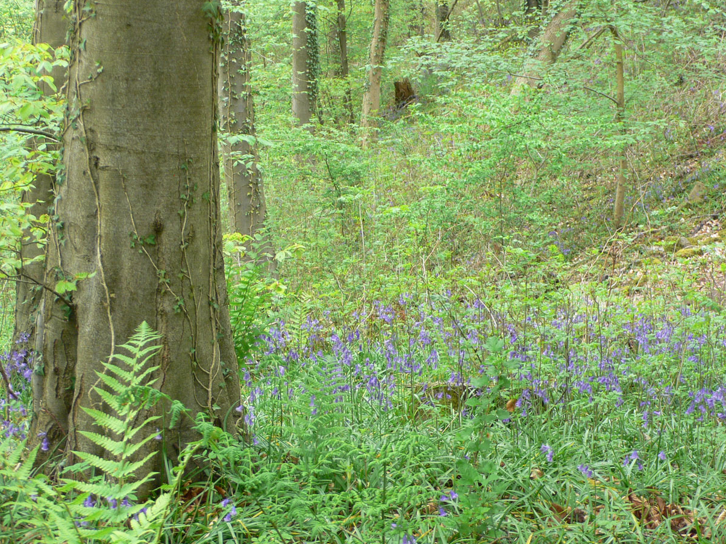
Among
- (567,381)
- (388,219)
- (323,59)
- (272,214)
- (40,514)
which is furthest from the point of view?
(323,59)

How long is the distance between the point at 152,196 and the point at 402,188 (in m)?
7.36

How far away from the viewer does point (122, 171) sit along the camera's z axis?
223cm

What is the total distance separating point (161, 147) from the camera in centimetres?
225

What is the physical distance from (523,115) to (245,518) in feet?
19.6

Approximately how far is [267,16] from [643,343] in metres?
8.70

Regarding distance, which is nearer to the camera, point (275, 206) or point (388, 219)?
point (388, 219)

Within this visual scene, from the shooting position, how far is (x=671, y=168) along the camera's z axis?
937 cm

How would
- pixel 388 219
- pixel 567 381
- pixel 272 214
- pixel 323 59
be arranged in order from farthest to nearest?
pixel 323 59, pixel 272 214, pixel 388 219, pixel 567 381

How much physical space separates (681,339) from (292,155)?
21.8ft

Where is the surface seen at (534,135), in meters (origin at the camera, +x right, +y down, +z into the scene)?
(2.14, -1.70, 7.18)

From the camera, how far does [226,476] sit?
240 cm

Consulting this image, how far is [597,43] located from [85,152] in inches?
353

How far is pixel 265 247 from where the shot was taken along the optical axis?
21.1 feet

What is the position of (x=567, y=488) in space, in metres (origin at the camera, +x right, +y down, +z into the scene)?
(0.87, 0.92, 2.50)

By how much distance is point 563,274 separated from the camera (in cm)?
394

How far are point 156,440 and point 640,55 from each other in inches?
352

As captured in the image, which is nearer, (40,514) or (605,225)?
(40,514)

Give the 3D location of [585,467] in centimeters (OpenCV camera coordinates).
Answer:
(96, 84, 253)

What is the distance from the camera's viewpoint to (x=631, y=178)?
371 inches

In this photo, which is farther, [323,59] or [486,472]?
[323,59]

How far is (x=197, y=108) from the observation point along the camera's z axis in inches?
91.5

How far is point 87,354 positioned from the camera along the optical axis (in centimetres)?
235
